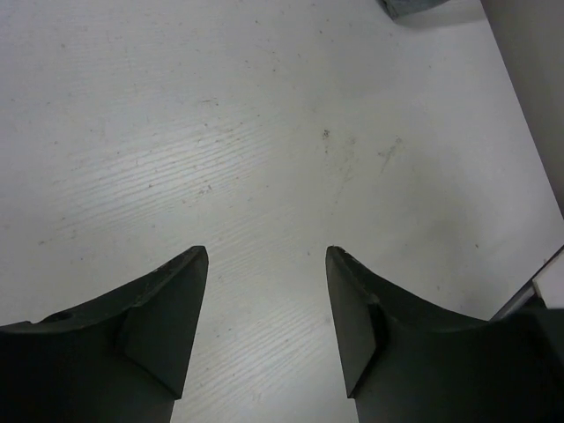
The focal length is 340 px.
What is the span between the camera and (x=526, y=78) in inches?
21.11

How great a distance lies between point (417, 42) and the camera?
420mm

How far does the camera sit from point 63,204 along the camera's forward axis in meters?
0.220

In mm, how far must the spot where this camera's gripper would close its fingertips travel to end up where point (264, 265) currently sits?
133

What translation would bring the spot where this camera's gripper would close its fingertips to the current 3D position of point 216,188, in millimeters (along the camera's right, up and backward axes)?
(-42, 39, -121)

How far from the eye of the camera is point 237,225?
0.901 ft

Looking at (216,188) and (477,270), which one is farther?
(477,270)

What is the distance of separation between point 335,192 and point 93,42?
228mm

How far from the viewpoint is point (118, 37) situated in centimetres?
25.2

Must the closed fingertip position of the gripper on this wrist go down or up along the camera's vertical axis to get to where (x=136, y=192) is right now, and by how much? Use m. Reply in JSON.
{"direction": "up", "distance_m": 0.033}

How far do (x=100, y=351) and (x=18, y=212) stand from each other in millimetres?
192

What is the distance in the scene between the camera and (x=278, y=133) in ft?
1.001

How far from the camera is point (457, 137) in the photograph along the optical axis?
1.412 ft

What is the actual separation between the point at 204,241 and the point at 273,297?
0.073m

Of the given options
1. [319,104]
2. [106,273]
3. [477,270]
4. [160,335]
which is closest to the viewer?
[160,335]

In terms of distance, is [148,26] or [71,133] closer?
[71,133]

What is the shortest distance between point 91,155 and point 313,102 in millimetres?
200

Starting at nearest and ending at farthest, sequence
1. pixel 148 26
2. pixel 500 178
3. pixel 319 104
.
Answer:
1. pixel 148 26
2. pixel 319 104
3. pixel 500 178

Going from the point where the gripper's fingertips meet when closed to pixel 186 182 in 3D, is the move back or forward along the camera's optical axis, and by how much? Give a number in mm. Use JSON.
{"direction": "forward", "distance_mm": 111}

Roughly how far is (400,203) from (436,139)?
4.26 inches

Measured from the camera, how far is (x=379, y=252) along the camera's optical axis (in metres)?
0.340

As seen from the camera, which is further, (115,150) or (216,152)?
(216,152)

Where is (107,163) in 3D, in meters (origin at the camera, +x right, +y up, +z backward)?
(-0.116, 0.037, -0.236)

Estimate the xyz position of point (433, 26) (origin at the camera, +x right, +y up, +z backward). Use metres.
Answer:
(0.205, 0.246, -0.441)

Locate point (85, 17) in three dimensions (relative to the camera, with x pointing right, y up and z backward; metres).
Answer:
(-0.136, 0.143, -0.243)

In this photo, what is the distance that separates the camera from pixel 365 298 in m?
0.087

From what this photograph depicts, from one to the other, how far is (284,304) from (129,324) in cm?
21.7
